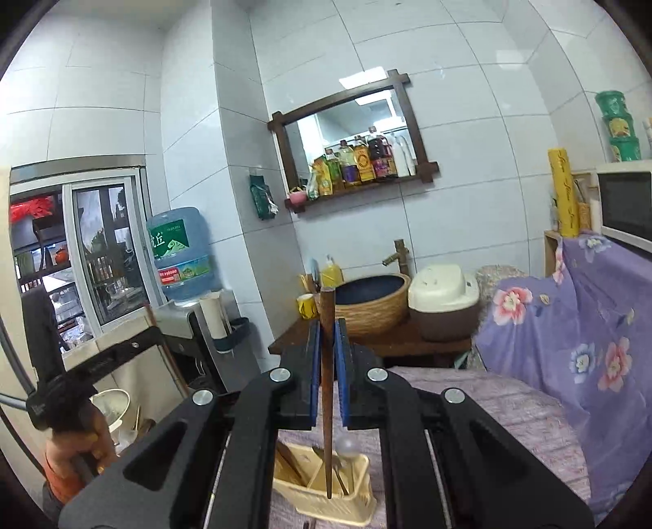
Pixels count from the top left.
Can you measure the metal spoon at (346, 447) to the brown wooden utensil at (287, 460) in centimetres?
10.7 centimetres
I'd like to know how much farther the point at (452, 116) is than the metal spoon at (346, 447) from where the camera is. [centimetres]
64.2 centimetres
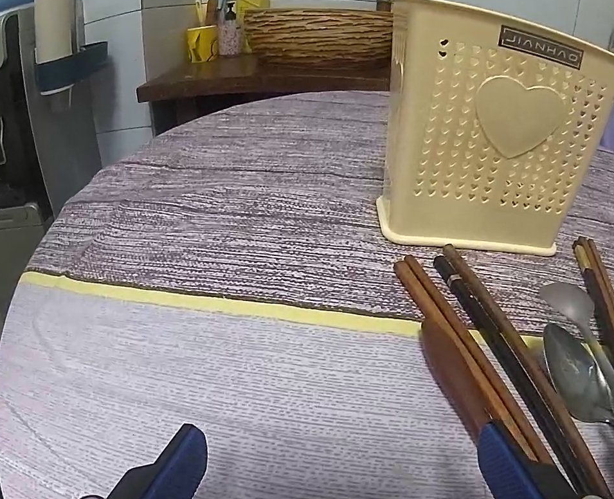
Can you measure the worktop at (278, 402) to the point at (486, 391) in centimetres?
9.4 centimetres
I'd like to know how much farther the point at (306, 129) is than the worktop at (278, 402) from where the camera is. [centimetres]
27.7 centimetres
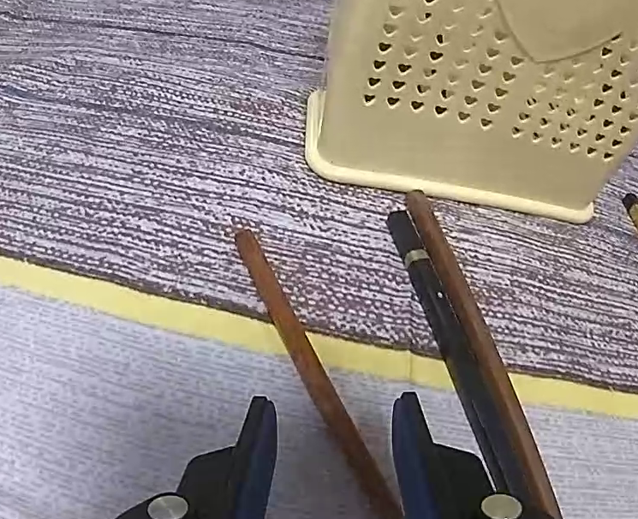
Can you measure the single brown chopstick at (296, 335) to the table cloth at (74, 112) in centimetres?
14.2 centimetres
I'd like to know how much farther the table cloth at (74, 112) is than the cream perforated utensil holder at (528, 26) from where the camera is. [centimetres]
5.8 centimetres
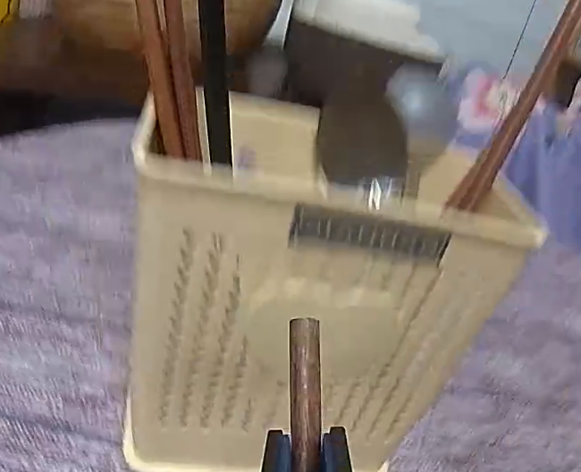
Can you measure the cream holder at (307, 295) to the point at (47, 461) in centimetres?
14.9 centimetres
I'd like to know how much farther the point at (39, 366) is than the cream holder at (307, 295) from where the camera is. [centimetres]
8.6 centimetres
